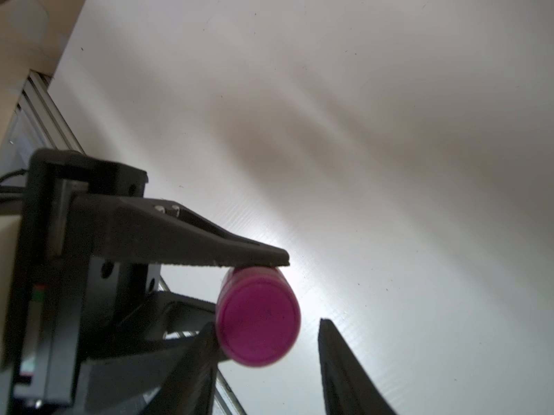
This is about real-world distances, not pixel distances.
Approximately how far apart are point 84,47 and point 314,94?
0.372 metres

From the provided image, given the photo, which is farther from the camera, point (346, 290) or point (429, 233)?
point (346, 290)

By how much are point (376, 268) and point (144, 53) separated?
36.5 centimetres

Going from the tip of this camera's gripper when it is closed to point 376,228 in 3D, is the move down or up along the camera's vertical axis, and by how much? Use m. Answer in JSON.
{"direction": "up", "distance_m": 0.032}

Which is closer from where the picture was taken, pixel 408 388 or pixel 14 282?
pixel 14 282

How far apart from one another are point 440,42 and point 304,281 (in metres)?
0.221

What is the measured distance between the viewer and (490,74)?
0.605 ft

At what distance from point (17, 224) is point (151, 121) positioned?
242 mm

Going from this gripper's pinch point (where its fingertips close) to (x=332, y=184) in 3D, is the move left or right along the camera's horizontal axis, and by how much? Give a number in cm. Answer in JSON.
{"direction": "right", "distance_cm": 5.7}

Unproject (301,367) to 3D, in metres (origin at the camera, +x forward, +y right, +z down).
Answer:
(0.238, 0.023, 0.150)

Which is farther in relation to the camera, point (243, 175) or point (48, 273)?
point (243, 175)

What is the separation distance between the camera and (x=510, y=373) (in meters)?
0.187

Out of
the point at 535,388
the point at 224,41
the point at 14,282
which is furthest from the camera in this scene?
the point at 224,41

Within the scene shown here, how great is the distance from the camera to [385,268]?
0.211 metres

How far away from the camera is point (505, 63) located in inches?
7.16

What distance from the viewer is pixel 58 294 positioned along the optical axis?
0.290ft

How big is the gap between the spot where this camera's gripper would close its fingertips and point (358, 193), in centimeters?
15.6

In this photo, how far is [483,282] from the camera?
0.624ft

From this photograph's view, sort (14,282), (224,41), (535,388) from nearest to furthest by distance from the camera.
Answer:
(14,282) → (535,388) → (224,41)

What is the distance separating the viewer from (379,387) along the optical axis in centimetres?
21.6

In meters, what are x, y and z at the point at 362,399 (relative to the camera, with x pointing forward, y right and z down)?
(0.063, 0.022, 0.046)

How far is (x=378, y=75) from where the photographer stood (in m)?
0.207

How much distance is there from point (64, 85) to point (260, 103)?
0.359 m

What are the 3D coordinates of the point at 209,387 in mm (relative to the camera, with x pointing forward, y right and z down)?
(89, -26, 65)

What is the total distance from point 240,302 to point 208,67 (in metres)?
0.260

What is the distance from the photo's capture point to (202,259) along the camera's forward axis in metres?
0.100

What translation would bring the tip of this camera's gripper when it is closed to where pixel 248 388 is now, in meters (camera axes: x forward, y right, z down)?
(0.162, -0.027, 0.137)
